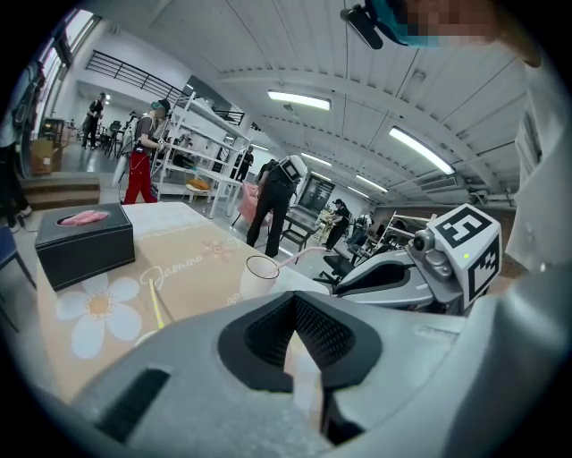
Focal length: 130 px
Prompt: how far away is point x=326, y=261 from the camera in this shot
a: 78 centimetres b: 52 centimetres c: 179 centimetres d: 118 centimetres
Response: c

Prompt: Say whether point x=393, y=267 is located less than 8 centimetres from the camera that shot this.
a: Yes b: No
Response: b

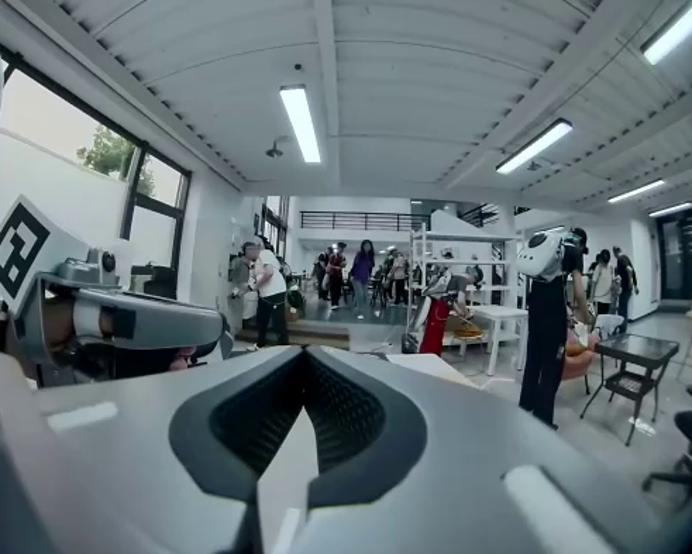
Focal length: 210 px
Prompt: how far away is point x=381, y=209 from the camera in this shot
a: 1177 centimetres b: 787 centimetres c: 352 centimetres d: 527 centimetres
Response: d

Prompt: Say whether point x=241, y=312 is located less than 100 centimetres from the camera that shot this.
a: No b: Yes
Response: a

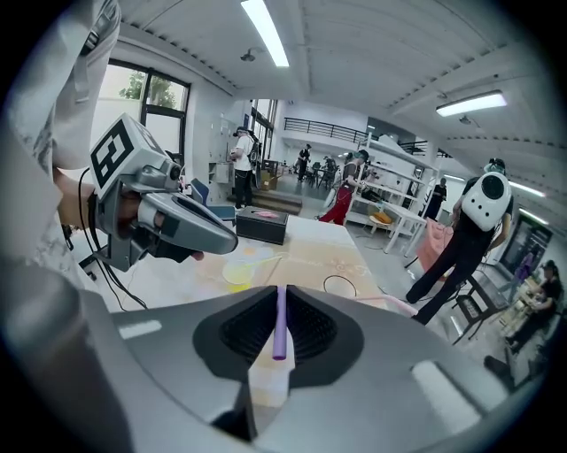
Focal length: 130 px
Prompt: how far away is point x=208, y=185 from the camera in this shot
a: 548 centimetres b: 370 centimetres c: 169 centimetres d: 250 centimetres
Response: d

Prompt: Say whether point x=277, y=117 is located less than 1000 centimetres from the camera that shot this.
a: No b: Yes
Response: b

